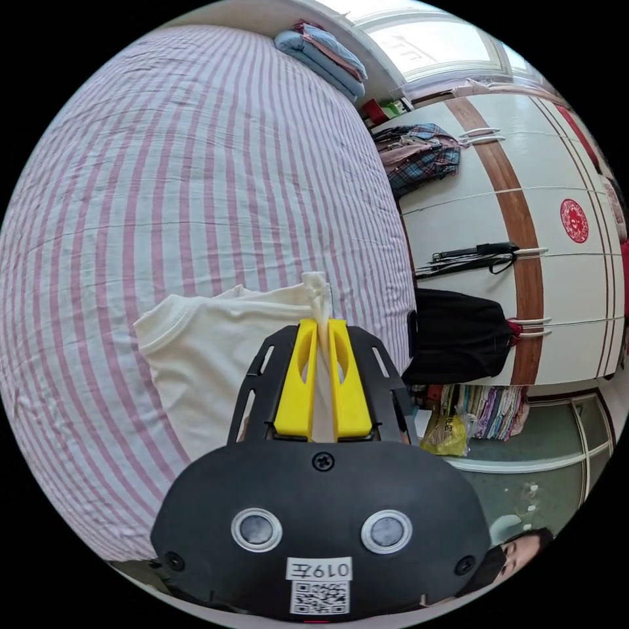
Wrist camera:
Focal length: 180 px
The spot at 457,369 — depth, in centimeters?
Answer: 189
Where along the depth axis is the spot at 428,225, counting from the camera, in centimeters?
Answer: 199
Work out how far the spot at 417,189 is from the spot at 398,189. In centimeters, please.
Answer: 32
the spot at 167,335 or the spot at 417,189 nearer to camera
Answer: spot at 167,335
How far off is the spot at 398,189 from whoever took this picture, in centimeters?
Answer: 189
